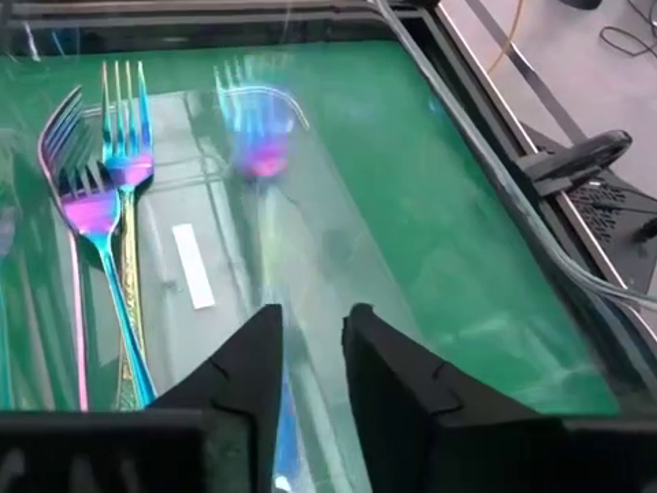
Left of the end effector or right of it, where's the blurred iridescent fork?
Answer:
Left
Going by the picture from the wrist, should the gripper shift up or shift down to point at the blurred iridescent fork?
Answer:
Up
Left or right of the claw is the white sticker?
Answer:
Left
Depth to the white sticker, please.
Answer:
Roughly 0.206 meters
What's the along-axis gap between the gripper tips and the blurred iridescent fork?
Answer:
Roughly 0.162 meters
